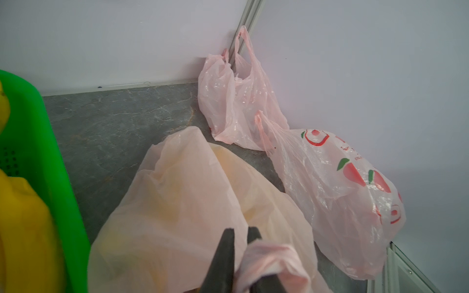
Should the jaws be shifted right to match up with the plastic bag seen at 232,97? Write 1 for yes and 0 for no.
0
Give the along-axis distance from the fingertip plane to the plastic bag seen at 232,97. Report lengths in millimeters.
351 mm
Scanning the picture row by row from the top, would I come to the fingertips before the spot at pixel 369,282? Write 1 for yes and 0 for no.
1
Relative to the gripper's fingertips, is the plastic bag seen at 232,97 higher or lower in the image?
higher
